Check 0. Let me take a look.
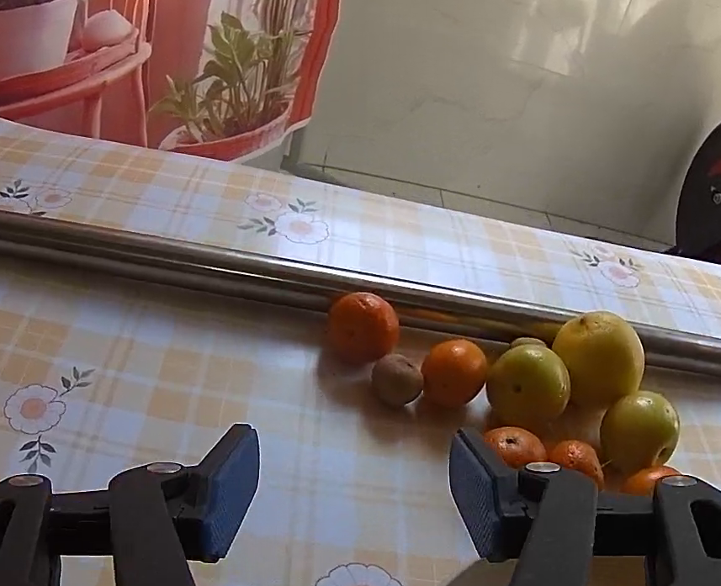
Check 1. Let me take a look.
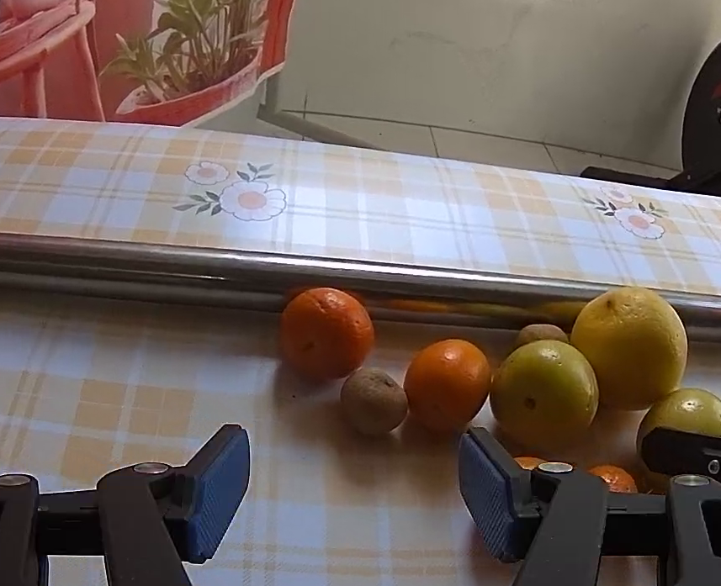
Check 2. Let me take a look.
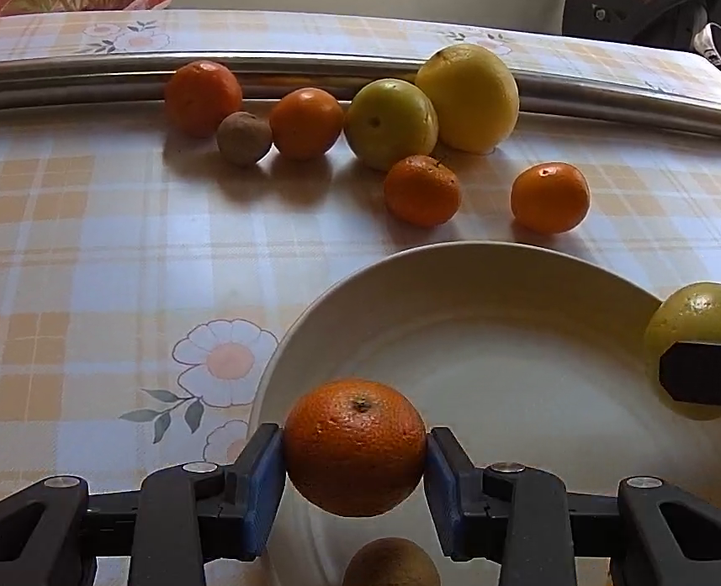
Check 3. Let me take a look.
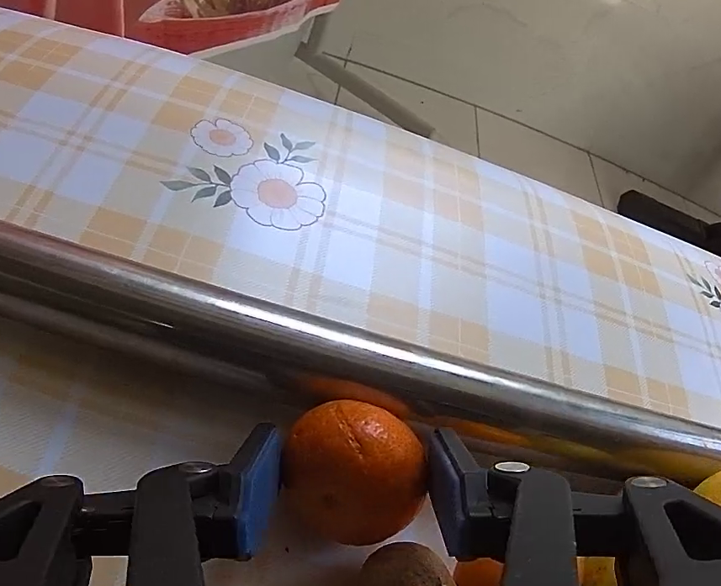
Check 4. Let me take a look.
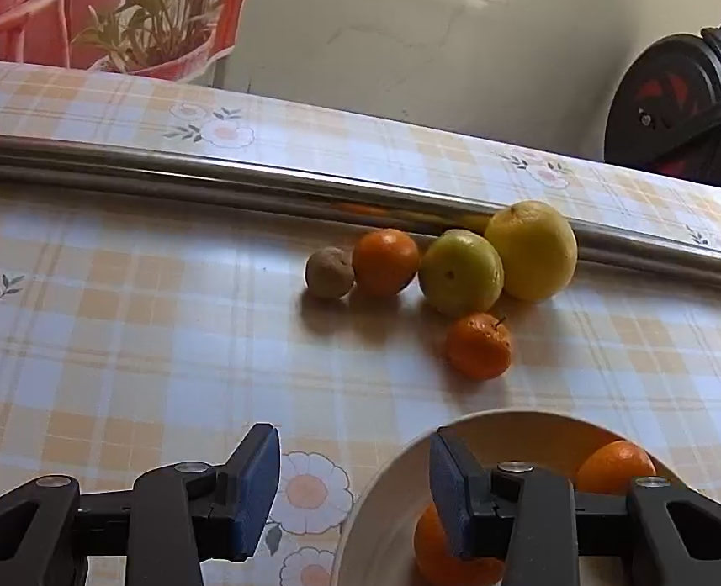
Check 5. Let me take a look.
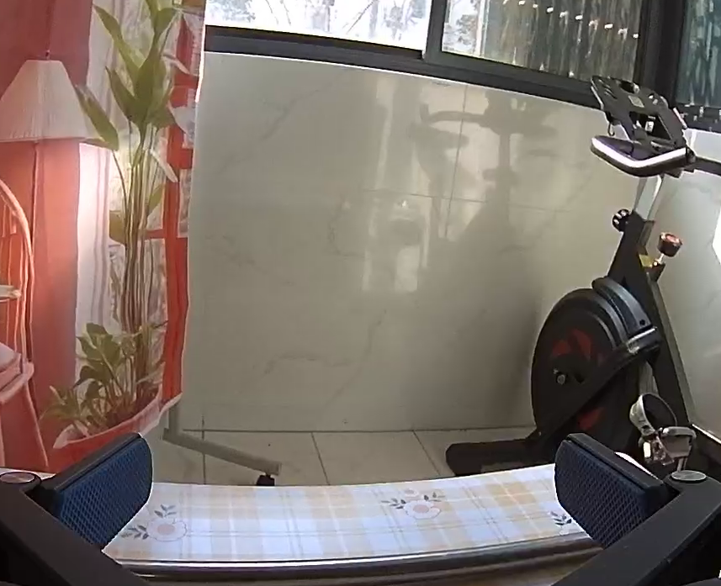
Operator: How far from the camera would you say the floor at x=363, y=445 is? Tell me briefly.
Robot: 167.6 cm or so.
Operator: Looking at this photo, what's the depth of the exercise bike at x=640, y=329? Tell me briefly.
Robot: 126.7 cm or so.
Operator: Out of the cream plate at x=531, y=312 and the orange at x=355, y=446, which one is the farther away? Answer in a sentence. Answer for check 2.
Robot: The cream plate sits farther back.
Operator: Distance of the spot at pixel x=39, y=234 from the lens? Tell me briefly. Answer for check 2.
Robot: 24.3 cm from the camera.
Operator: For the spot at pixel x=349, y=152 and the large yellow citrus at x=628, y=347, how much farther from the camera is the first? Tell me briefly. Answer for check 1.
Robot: 17.0 cm.
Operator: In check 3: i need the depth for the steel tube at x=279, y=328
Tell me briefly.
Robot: Depth: 17.2 cm.
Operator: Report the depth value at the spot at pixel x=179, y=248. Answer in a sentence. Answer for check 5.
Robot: I'd estimate 127.8 cm.
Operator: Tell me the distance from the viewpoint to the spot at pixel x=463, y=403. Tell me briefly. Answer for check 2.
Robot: 21.7 cm, roughly.
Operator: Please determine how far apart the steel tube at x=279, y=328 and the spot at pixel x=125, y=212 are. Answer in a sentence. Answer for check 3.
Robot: I'd say 8.4 cm.
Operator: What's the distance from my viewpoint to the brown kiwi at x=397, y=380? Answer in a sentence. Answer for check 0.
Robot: I'd say 31.8 cm.
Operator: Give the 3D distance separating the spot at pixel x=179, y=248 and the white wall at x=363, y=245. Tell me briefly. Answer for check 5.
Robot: Somewhere around 48.6 cm.
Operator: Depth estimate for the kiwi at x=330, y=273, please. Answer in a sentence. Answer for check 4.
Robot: I'd estimate 31.7 cm.
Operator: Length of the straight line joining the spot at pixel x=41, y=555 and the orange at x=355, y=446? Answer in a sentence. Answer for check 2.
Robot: My estimate is 7.7 cm.
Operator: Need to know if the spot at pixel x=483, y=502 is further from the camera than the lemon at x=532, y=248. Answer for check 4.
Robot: no
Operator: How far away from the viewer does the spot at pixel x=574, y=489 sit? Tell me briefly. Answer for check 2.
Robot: Around 19.9 cm.
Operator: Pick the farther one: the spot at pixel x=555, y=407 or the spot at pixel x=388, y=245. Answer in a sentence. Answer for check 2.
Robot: The more distant is the spot at pixel x=388, y=245.
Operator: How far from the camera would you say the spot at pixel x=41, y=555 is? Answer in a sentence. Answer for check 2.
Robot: That's 7.0 cm.
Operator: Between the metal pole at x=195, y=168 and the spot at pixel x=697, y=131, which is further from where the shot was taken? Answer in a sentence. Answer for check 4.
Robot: The spot at pixel x=697, y=131 is the more distant one.
